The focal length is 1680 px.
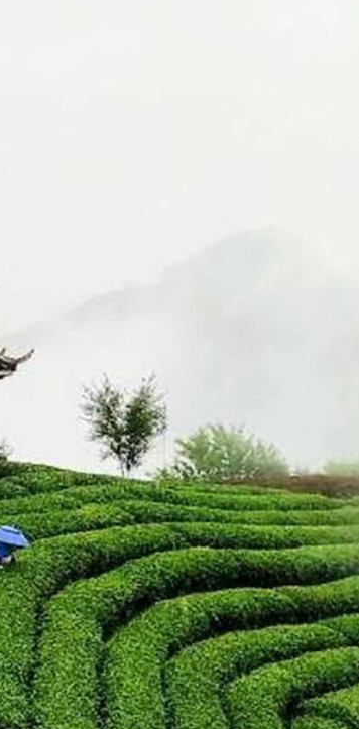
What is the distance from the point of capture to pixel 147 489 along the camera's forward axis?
105 ft

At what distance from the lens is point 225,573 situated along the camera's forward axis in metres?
28.1

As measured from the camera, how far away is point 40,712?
850 inches

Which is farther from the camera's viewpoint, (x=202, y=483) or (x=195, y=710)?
(x=202, y=483)

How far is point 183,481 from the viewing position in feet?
120

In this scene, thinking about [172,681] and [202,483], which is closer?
[172,681]

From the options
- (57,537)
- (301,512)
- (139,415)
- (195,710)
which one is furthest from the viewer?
(139,415)

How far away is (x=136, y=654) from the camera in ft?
79.3

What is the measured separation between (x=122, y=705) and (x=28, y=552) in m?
5.34

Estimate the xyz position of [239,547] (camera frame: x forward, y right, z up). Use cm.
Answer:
(2955, 106, -322)

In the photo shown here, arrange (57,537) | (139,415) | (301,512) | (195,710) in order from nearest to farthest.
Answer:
1. (195,710)
2. (57,537)
3. (301,512)
4. (139,415)

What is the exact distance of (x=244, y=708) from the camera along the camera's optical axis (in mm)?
23135

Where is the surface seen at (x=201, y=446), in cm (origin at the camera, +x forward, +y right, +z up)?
(5008, 65, -244)

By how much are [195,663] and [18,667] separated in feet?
9.11

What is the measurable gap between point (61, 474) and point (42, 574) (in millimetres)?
6552

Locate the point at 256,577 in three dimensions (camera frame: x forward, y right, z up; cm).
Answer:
(2846, 131, -361)

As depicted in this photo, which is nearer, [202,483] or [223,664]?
[223,664]

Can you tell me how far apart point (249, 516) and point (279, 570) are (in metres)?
3.36

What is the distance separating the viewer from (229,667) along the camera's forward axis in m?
24.6

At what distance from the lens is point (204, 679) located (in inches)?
939

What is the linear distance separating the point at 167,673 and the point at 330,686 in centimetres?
257

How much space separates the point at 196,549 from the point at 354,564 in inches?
132

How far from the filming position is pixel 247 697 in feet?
76.8
